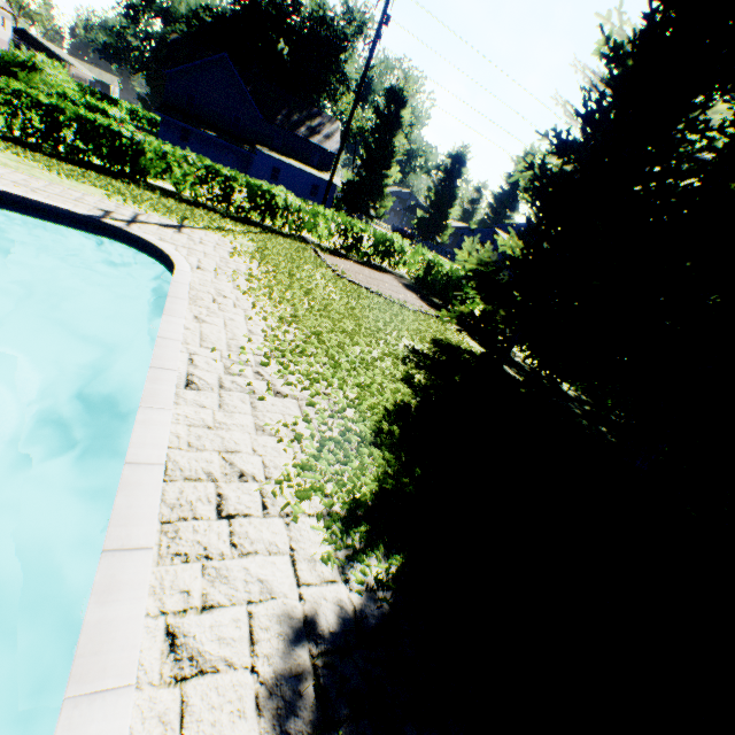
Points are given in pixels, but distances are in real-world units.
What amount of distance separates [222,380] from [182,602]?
289 centimetres

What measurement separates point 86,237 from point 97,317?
2073mm

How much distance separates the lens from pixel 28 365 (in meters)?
7.86

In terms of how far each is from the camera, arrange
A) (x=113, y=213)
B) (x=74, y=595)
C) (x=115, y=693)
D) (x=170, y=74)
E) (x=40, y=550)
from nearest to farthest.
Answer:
(x=115, y=693) < (x=74, y=595) < (x=40, y=550) < (x=113, y=213) < (x=170, y=74)

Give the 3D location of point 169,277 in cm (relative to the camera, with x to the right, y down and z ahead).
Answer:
(-465, -212, 863)

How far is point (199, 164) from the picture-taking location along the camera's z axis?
50.1ft

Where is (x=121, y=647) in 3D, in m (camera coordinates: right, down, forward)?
(-1.40, 1.59, 2.09)

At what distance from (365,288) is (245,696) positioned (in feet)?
40.4

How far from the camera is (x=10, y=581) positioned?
170 inches

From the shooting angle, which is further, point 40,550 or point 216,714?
point 40,550

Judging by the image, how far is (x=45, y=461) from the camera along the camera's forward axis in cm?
593

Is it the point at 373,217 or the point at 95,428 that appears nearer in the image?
the point at 95,428

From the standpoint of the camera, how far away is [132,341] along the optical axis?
32.6ft

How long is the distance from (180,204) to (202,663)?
614 inches

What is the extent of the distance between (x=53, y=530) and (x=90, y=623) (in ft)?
13.1

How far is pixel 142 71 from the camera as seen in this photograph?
73312mm

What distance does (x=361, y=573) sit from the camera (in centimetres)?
313

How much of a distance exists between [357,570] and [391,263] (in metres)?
18.7

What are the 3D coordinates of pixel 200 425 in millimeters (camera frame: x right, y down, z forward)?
(-1806, 627, 3973)

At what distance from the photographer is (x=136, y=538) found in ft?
8.68

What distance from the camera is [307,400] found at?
526cm

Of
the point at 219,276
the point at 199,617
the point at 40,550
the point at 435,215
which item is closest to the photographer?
the point at 199,617

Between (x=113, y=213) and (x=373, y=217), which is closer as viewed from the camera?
(x=113, y=213)
